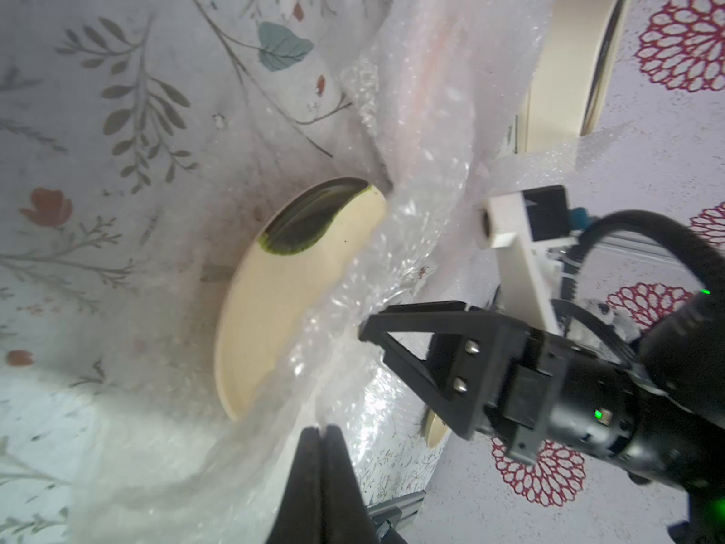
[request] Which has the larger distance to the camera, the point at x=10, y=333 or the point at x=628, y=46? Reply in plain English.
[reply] It's the point at x=628, y=46.
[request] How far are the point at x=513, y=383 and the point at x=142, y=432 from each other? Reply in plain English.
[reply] Best guess: 0.174 meters.
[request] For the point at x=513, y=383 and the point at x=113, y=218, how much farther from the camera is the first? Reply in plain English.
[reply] 0.057 meters.
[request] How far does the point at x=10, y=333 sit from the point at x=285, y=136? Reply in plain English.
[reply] Close to 0.123 meters.
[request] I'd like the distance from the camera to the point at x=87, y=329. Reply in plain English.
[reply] About 0.101 meters from the camera.
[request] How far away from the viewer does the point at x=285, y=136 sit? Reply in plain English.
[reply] 0.142 meters.
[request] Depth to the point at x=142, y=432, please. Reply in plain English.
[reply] 0.128 meters from the camera.
